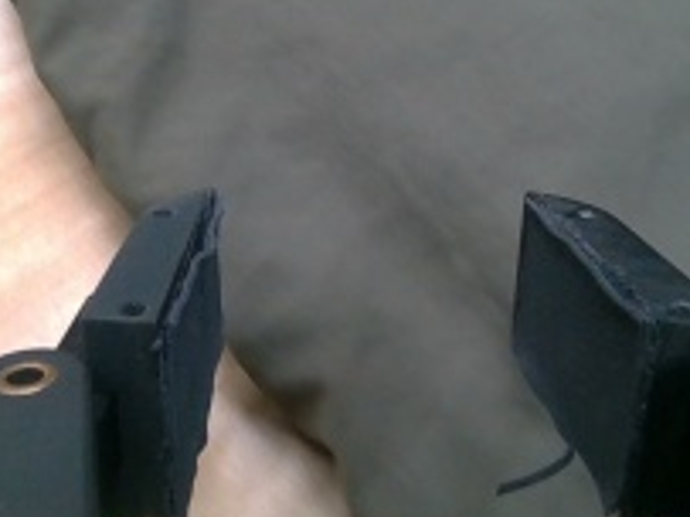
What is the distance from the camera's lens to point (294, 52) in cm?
17.1

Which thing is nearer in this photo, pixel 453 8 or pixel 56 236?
pixel 56 236

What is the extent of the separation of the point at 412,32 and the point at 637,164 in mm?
62

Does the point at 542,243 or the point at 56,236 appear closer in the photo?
the point at 542,243

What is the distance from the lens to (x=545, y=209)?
0.10 metres

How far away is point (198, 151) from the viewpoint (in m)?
0.15

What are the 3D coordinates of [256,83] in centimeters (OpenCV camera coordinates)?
(-2.0, -4.0, 16.5)

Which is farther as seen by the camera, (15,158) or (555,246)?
(15,158)

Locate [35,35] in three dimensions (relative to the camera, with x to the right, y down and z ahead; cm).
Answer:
(-6.8, -4.9, 15.7)

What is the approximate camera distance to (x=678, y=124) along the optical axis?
18.3 centimetres

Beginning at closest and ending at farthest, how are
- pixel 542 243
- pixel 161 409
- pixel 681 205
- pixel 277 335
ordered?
pixel 161 409
pixel 542 243
pixel 277 335
pixel 681 205

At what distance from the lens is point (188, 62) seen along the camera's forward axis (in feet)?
0.54

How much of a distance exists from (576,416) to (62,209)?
10.6cm

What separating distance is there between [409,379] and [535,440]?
0.88 inches

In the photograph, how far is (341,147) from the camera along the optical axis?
0.532ft

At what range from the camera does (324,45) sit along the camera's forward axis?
17.3 cm

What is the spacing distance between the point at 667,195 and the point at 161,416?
0.14 m

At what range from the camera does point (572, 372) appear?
0.291 feet

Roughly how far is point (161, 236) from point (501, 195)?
9.2cm

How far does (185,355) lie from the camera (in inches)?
3.19

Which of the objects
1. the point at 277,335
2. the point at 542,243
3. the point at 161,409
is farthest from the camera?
the point at 277,335

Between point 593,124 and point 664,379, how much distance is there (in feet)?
0.38

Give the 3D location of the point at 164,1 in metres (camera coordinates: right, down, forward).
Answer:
(-0.042, -0.060, 0.166)
